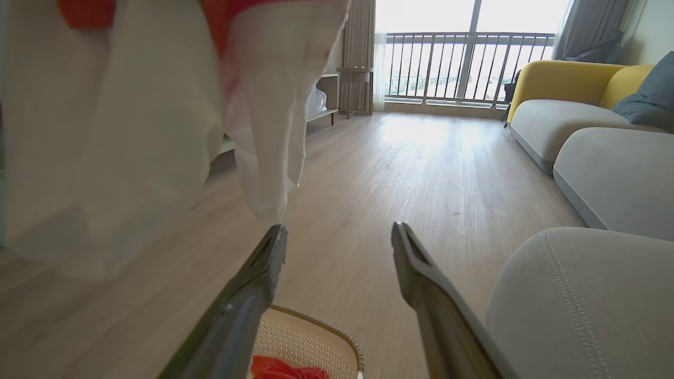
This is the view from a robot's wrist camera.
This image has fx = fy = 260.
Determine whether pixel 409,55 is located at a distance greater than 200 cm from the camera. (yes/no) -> yes
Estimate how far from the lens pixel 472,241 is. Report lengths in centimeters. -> 97.3 cm, roughly.
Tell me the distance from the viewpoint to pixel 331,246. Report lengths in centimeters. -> That's 94.6 cm.
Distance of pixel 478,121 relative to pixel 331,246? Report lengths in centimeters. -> About 275.8 cm, straight-line.
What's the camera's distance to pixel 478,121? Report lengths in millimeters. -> Looks like 2944 mm.
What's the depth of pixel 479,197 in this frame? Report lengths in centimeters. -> Roughly 128.4 cm.
